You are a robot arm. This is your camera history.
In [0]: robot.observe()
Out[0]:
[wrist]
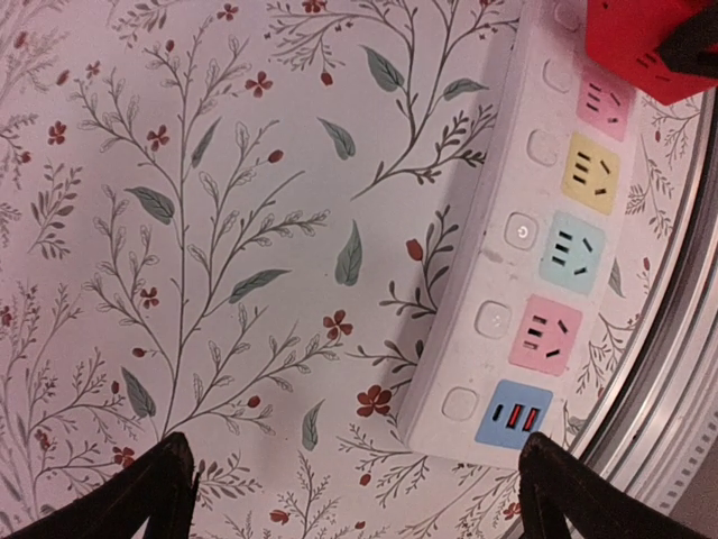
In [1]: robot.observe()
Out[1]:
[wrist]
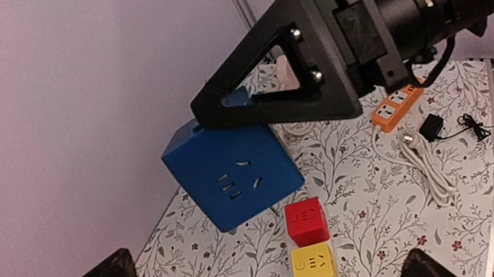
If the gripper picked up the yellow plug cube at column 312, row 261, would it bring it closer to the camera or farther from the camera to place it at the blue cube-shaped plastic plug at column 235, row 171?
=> closer
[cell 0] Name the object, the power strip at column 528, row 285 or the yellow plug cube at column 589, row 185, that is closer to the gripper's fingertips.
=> the power strip
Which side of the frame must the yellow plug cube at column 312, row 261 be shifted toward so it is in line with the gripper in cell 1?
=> left
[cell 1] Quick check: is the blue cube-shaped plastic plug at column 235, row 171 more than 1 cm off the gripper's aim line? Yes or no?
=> yes
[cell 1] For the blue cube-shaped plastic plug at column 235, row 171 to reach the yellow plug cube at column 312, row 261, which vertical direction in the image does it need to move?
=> down
